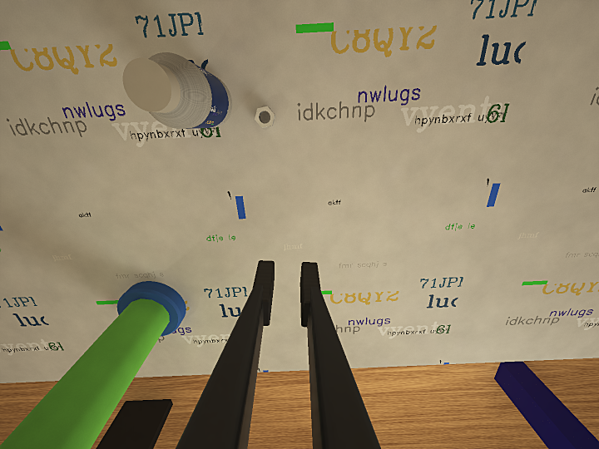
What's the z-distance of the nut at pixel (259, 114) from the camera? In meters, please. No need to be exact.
0.25 m

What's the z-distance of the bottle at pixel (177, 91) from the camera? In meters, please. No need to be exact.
0.16 m

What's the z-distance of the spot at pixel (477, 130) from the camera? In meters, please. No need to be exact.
0.27 m

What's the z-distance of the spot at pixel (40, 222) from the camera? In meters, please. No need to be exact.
0.30 m

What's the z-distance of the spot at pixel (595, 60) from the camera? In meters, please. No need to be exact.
0.24 m

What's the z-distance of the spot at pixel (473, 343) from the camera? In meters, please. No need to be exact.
0.40 m

